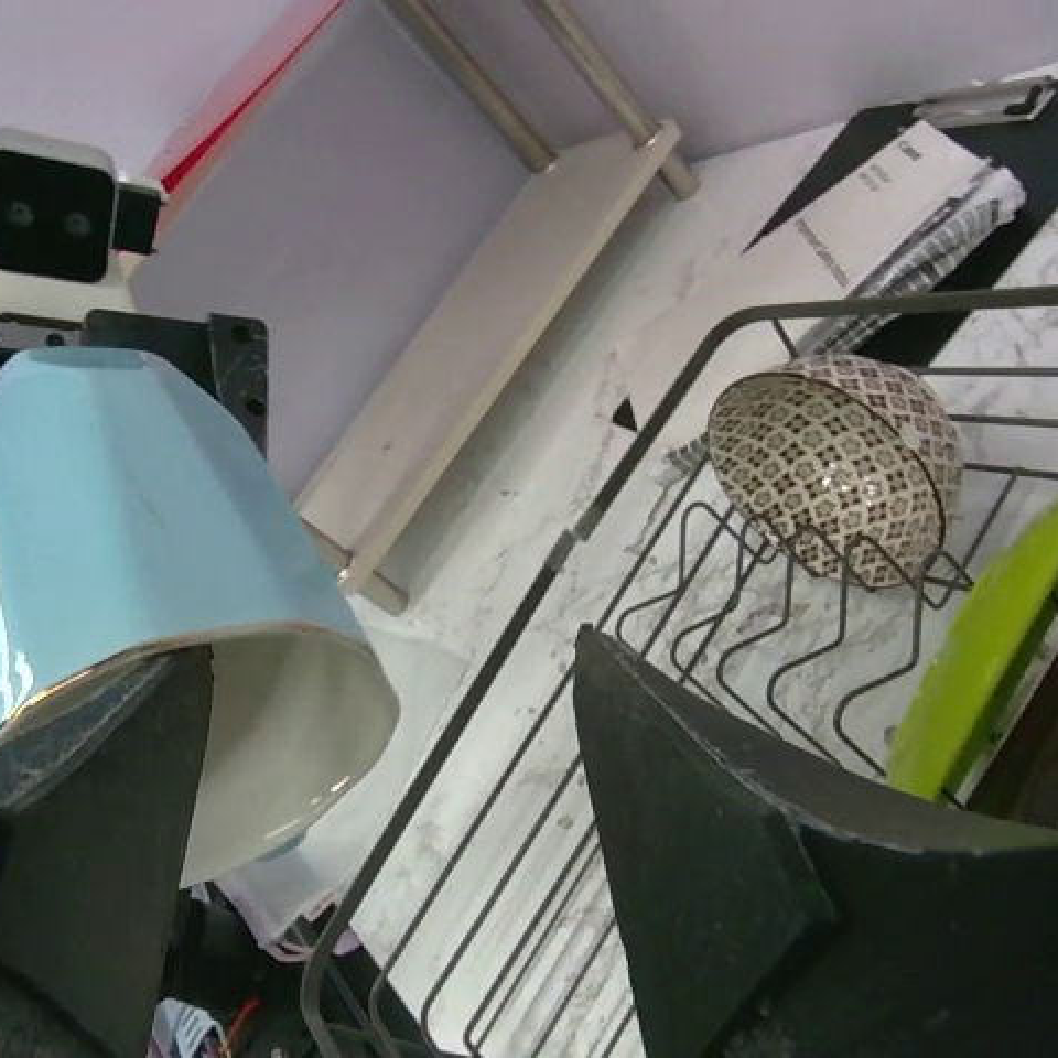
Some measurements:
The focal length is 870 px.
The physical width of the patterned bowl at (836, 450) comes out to 11cm.
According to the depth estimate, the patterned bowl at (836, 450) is 39cm from the camera.
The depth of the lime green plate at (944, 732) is 24cm.
